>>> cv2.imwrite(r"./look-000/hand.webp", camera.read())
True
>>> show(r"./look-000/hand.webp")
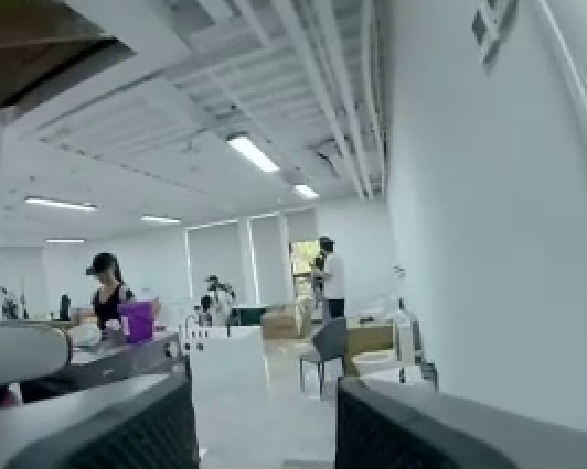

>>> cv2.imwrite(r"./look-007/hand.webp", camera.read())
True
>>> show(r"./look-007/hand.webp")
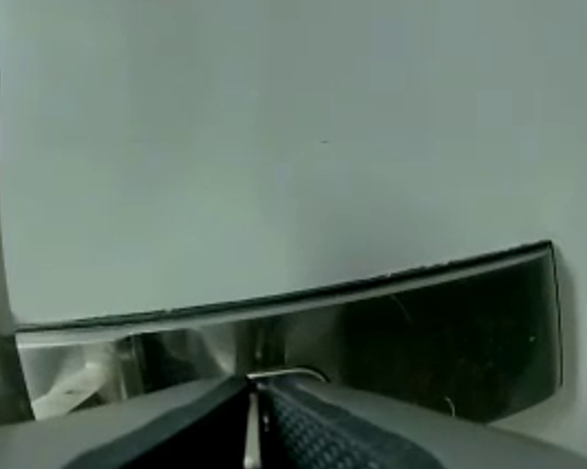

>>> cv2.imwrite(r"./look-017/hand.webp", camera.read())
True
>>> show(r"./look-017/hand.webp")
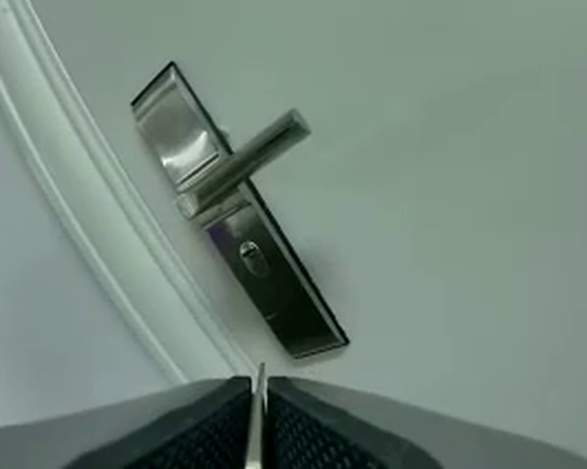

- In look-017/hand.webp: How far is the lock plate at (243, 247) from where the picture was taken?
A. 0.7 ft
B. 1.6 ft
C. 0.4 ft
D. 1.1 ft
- D
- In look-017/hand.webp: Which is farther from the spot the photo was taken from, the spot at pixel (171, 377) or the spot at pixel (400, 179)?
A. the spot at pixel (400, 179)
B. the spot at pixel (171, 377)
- B
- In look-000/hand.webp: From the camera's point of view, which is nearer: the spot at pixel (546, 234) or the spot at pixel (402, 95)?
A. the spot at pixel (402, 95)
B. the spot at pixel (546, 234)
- B
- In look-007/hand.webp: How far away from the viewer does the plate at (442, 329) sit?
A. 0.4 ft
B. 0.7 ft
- A
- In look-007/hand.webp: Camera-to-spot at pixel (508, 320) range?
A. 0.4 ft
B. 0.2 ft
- A
